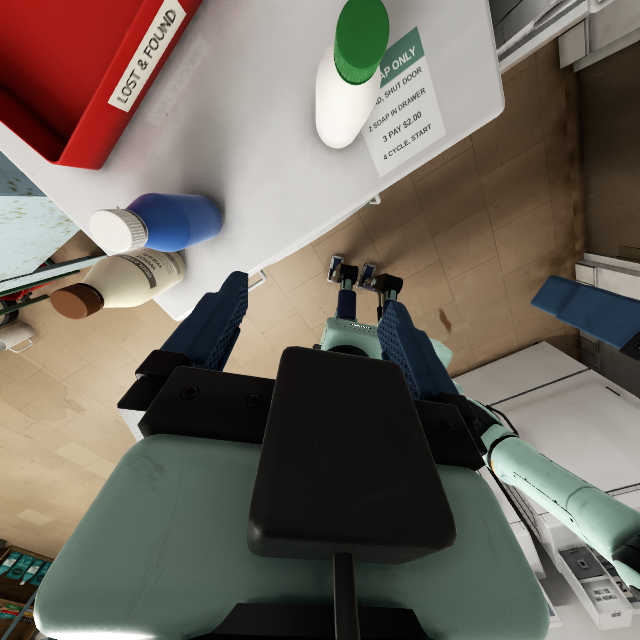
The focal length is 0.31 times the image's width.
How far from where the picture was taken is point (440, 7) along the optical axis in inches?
11.35

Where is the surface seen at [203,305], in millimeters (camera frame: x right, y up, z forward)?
(-56, 7, 109)

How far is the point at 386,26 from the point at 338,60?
3.6 cm

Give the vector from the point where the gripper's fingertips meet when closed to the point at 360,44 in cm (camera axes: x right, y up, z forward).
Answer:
(3.0, 18.6, 0.5)

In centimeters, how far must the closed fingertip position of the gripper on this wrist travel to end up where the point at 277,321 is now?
140.1

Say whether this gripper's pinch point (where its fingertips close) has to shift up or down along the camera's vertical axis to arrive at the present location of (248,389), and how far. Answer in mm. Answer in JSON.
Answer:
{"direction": "down", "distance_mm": 32}

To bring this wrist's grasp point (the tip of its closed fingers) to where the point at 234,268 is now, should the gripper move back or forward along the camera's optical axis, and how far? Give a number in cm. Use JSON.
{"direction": "forward", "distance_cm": 27.9}

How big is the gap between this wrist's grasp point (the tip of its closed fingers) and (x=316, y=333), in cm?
142.4

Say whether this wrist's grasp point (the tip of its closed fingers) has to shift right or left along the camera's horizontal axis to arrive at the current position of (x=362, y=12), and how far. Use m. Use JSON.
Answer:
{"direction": "right", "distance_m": 0.031}

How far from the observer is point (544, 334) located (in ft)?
5.300

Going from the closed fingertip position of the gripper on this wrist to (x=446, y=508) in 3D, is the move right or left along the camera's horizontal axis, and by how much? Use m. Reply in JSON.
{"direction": "right", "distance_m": 0.021}

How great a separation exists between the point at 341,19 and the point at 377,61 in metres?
0.034

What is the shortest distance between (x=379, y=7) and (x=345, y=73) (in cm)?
3.7

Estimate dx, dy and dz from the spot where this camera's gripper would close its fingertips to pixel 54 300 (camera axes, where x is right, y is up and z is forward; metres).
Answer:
(-0.301, 0.011, 0.101)

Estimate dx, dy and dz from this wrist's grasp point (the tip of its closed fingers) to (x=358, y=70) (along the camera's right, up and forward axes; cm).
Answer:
(3.0, 17.5, 1.1)

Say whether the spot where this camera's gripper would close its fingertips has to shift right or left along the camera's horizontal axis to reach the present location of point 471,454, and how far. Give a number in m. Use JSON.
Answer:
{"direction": "right", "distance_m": 0.046}

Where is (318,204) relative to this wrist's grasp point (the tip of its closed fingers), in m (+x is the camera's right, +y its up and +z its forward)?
(-0.001, 0.187, 0.231)

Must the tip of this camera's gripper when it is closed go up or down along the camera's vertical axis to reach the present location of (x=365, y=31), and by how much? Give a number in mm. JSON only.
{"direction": "up", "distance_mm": 192}

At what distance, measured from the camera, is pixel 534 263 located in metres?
1.377

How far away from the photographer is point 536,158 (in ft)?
3.713
